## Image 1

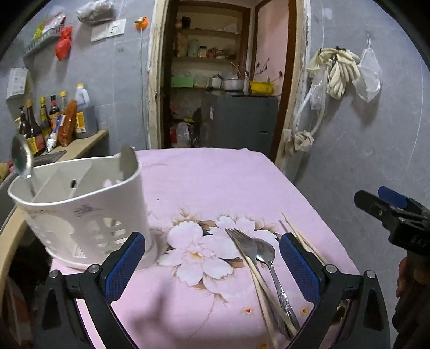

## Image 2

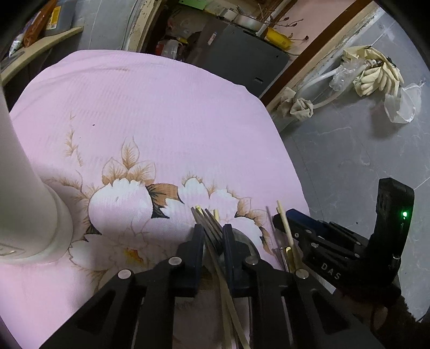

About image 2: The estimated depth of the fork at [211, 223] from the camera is 140 millimeters.
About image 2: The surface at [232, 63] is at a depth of 790 millimeters.
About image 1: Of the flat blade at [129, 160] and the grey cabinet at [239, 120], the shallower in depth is the flat blade.
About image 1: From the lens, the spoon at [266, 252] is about 211 millimeters away.
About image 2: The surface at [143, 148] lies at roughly 144 millimeters from the camera.
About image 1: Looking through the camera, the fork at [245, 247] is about 218 millimeters away.
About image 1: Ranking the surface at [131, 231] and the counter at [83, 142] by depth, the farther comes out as the counter at [83, 142].
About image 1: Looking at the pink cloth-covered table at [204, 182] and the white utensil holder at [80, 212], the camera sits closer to the white utensil holder.
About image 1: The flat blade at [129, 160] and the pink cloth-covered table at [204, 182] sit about 214 millimeters from each other.
